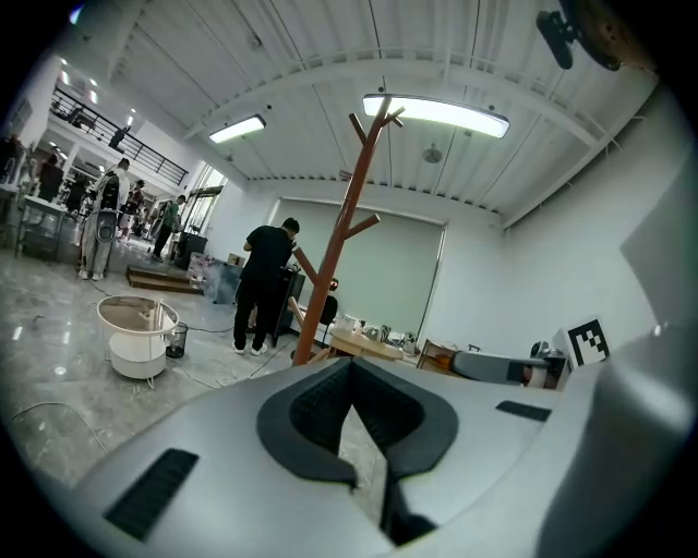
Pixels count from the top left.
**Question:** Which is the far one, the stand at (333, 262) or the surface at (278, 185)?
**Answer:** surface at (278, 185)

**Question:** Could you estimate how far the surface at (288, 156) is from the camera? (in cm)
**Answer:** 233.3

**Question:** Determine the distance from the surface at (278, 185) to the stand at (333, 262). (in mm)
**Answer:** 3782

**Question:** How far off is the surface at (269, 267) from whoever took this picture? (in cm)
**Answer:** 159.8

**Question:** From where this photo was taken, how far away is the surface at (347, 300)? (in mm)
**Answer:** 2750

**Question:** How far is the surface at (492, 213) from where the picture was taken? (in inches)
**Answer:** 83.8

